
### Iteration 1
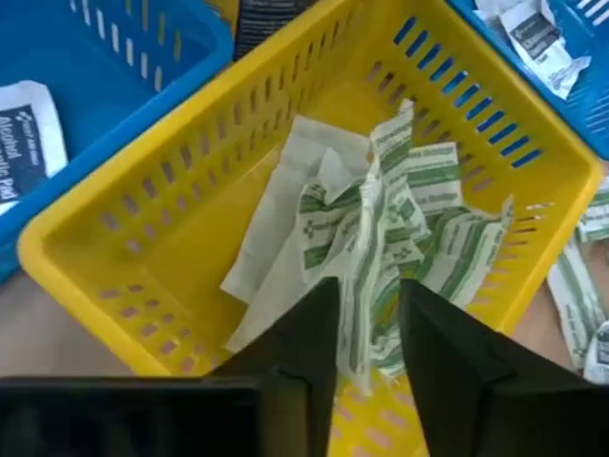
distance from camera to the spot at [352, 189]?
5.8 inches

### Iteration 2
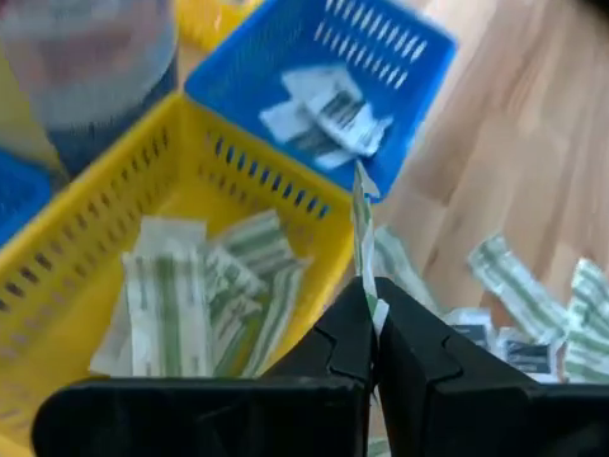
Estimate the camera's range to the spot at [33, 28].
5.0 inches
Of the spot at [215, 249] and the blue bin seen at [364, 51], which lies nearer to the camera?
The spot at [215, 249]
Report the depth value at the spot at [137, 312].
7.2 inches
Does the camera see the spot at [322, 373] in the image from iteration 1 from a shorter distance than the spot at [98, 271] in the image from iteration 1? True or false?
True
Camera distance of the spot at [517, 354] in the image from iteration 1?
2.5 inches
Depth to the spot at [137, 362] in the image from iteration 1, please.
3.8 inches
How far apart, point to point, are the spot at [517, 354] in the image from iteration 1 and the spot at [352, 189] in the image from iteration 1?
3.6 inches
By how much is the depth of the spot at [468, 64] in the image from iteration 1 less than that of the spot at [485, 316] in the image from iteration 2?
4.0 inches
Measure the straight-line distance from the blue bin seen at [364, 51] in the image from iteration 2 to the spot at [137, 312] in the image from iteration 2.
9.2 inches
